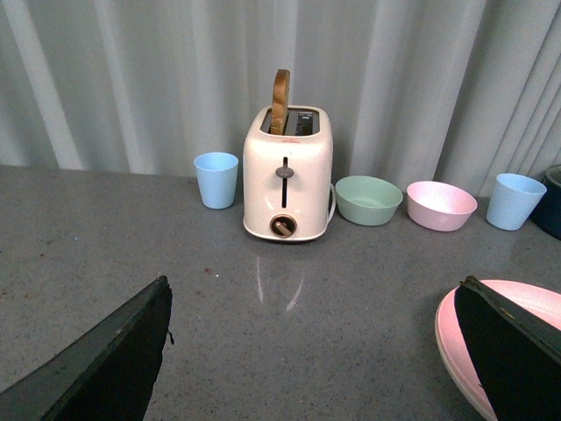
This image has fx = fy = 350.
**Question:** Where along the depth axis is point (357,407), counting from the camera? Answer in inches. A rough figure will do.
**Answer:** Roughly 13 inches.

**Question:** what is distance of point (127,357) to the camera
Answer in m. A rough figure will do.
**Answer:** About 0.08 meters from the camera.

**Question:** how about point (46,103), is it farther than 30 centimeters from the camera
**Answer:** Yes

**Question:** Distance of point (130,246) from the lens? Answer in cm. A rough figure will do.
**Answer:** It's roughly 54 centimeters from the lens.

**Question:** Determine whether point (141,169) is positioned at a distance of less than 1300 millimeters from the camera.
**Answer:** Yes

